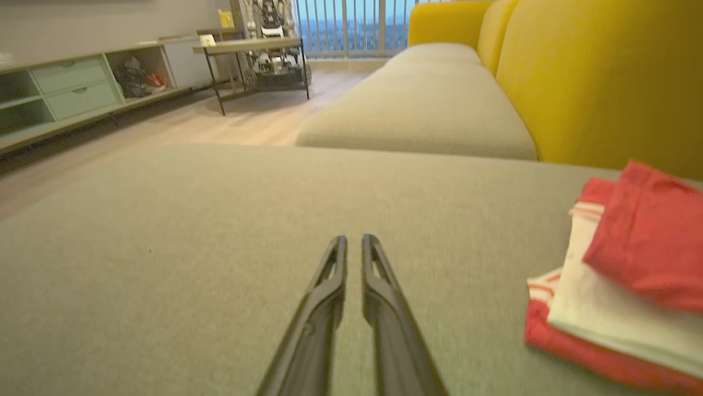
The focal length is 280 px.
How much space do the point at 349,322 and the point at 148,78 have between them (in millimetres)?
2856

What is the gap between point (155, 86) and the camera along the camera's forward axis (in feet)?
7.47

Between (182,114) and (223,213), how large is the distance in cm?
238.1

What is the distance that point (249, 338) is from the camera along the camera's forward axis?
194 mm

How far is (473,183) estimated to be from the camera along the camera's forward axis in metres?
0.34

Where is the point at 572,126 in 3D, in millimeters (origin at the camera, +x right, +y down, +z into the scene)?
(404, -131, 509)

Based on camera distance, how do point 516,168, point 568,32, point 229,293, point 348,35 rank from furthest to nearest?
point 348,35 > point 568,32 > point 516,168 > point 229,293

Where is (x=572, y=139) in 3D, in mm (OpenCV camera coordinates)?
(406, -107, 511)

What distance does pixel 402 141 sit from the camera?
645mm

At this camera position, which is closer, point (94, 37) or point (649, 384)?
point (649, 384)

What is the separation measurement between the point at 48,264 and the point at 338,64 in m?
3.87

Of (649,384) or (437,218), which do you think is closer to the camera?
(649,384)

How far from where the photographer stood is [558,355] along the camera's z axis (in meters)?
0.17

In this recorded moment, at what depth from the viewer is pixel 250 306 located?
21.3 centimetres

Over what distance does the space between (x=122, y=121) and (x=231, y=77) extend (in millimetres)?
1090

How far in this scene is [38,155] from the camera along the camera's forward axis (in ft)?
5.61

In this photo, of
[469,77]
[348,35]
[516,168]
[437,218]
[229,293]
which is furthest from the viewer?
[348,35]

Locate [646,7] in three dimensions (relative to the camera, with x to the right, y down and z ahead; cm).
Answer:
(42.4, -27.5, 37.9)

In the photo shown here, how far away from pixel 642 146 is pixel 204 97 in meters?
3.07

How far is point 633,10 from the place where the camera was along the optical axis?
0.39m

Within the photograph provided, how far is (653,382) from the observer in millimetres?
144

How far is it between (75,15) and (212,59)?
0.97 meters

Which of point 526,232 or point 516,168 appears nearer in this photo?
point 526,232
